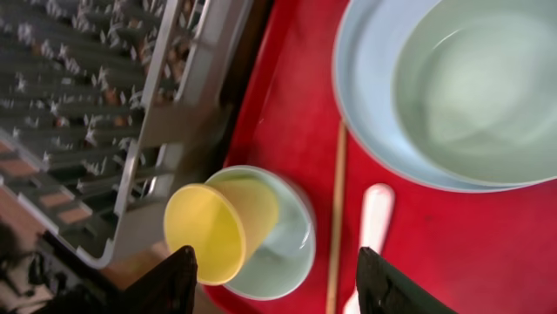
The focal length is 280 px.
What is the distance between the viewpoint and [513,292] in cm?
21.2

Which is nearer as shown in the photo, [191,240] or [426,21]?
[426,21]

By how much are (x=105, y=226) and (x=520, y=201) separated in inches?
14.46

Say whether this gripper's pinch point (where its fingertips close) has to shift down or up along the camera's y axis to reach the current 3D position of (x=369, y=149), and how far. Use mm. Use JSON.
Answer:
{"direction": "up", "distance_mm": 40}

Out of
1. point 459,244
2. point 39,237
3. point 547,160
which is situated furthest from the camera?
point 39,237

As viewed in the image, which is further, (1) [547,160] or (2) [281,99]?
(2) [281,99]

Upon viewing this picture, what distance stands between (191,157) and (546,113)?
27.3cm

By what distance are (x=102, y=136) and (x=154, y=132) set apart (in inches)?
2.61

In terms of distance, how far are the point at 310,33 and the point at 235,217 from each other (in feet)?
0.544

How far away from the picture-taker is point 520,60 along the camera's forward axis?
187mm

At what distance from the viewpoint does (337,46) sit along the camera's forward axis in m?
0.217

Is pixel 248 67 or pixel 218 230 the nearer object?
pixel 218 230

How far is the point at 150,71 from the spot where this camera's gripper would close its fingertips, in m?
0.160

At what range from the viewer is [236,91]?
0.269 metres

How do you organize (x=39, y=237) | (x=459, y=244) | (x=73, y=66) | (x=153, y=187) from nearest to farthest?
1. (x=459, y=244)
2. (x=153, y=187)
3. (x=73, y=66)
4. (x=39, y=237)

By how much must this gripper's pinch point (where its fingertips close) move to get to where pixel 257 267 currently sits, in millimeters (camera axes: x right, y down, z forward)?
(-18, 73, 179)

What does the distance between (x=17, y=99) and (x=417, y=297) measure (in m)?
0.466

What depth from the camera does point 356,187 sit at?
9.69 inches

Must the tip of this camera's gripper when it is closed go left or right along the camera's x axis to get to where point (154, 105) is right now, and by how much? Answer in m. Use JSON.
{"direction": "left", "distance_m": 0.088}

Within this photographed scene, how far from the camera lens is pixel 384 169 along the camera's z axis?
0.773 feet

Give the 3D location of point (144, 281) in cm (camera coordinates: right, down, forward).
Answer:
(-3.2, 3.0, 6.8)

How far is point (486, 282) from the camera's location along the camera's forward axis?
218mm

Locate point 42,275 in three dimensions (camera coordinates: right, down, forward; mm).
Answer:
(-369, 187, 441)

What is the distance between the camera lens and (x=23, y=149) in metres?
0.340

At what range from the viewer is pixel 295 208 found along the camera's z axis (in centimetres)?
26.9

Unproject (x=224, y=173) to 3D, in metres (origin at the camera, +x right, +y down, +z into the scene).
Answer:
(-0.045, 0.015, 0.245)

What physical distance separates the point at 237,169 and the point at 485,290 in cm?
21.8
